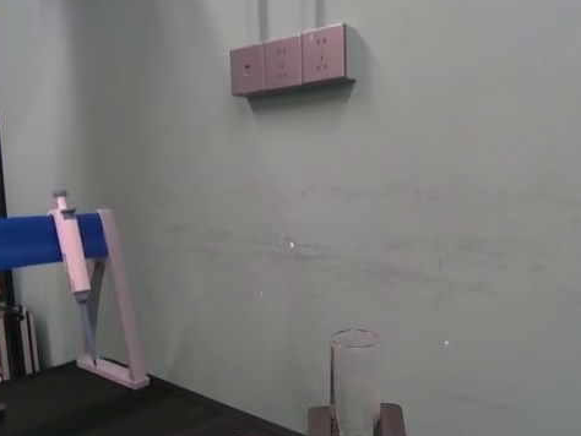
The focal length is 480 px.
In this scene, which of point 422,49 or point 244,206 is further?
point 244,206

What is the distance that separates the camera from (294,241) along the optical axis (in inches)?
37.26

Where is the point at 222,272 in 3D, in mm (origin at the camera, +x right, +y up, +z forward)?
(-151, -123, 1087)

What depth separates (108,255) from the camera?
0.769 m

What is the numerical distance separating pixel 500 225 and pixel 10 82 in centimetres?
161.6

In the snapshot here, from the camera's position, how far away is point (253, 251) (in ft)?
3.347

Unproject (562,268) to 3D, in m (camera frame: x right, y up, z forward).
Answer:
(0.379, -0.070, 0.642)

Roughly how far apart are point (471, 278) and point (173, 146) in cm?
74.7

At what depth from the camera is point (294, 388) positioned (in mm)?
979

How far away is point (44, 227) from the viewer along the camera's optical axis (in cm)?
70.3

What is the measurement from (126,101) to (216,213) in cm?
41.4

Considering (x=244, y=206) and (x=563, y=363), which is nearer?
(x=563, y=363)

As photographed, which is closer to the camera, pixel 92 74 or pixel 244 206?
pixel 244 206

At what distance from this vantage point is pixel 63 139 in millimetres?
1477

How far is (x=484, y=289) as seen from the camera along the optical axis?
71.3cm

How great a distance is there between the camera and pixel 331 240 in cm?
89.1

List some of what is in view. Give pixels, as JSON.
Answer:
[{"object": "test tube", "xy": [353, 407]}]

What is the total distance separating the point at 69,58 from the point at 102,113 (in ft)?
0.719
